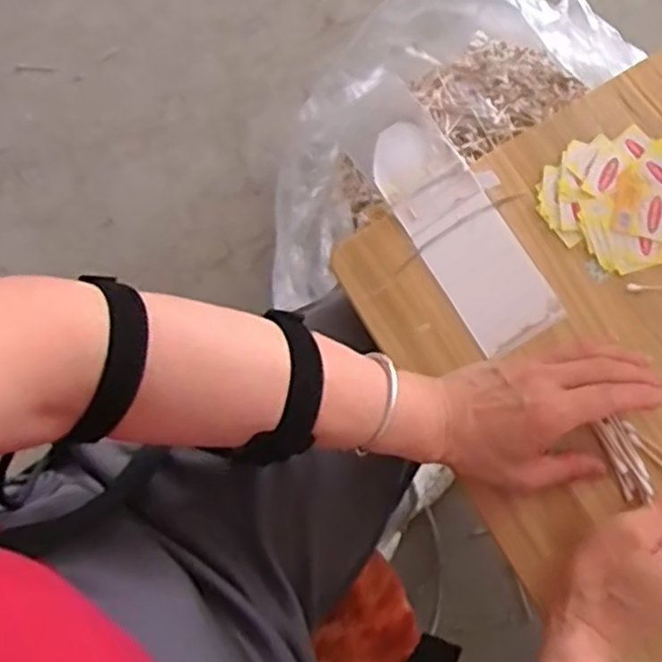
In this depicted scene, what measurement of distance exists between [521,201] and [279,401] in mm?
228

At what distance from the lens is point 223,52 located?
1199 millimetres

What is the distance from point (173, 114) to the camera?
3.910ft

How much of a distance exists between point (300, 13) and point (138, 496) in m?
0.948

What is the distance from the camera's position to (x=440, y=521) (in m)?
0.934

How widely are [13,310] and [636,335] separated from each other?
0.352 meters

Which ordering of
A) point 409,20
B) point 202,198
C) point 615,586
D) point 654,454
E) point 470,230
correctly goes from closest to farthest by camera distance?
point 615,586, point 654,454, point 470,230, point 409,20, point 202,198

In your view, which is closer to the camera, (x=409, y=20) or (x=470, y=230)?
(x=470, y=230)

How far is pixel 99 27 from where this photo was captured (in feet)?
4.261

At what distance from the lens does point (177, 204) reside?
3.766 ft

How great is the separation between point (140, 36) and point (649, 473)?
1.149 m

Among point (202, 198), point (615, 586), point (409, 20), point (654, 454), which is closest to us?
point (615, 586)

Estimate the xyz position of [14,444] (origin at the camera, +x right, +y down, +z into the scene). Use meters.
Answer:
(-0.126, 0.043, 0.329)

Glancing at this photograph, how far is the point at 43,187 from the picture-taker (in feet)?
4.078

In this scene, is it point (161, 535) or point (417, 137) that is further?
point (417, 137)

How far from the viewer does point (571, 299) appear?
46.5 cm

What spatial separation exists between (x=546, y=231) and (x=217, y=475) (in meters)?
0.262

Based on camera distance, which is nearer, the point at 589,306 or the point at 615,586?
the point at 615,586

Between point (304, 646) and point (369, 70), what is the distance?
2.288ft

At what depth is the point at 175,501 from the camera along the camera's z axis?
0.453m

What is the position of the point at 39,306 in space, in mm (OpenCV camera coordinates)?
(-116, -13, 317)

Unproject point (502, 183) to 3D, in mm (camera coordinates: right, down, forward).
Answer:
(123, -106, 491)

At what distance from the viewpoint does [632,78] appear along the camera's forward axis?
47.4cm
